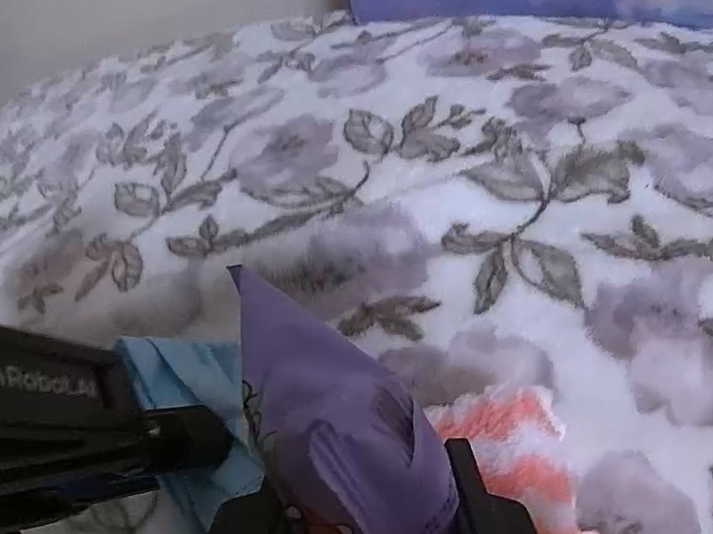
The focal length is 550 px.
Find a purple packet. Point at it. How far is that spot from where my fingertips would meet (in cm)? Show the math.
Where the fingertips would meet: at (369, 458), depth: about 12.9 cm
Purple packet: at (358, 466), depth: about 8.3 cm
Forward = object depth - fingertip depth = 8.3 - 12.9 = -4.6 cm
Right of the fingertips: about -0.2 cm
Down from the fingertips: about -1.2 cm
Straight-line distance = sqrt(forward^2 + right^2 + down^2) = sqrt((-4.6)^2 + (-0.2)^2 + (-1.2)^2) = 4.8 cm
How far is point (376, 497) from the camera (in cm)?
8.3
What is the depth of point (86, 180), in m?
0.35
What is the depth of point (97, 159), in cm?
36.4
